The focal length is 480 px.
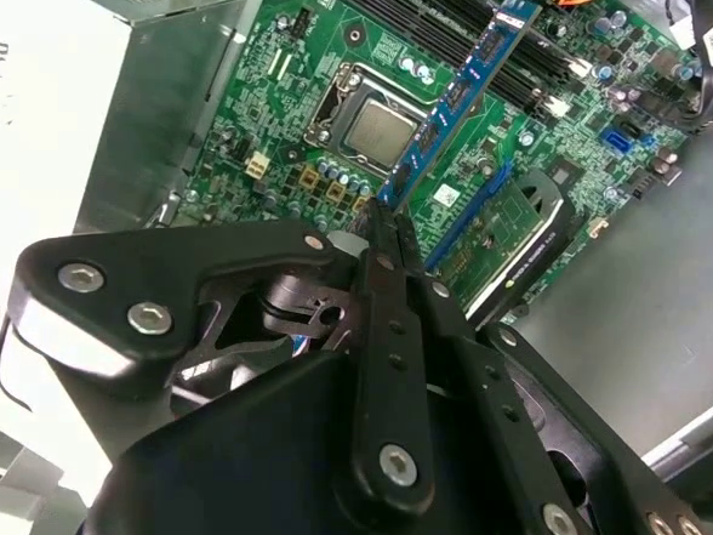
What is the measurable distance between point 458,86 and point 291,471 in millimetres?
154

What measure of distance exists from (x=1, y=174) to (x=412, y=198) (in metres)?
0.21

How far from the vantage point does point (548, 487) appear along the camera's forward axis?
7.5cm

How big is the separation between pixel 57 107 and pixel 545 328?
0.30 m

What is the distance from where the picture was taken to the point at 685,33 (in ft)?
0.69

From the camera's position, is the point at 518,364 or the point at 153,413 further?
the point at 518,364

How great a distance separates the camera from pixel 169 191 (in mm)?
299

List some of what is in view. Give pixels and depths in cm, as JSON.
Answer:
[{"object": "motherboard", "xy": [279, 121], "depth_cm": 27.7}]

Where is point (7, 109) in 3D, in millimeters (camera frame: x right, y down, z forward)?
(-100, -45, 133)

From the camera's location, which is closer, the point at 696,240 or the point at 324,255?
the point at 324,255

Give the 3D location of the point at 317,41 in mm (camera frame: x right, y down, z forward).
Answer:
(-21, -120, 254)

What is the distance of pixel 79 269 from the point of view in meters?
0.07

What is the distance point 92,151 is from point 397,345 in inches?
4.35

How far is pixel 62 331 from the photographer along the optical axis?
68 mm

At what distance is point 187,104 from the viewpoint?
0.770 feet

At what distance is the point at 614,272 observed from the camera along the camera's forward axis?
29.2 cm

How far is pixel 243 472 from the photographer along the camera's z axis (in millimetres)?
62

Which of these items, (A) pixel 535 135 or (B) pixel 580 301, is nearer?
(A) pixel 535 135
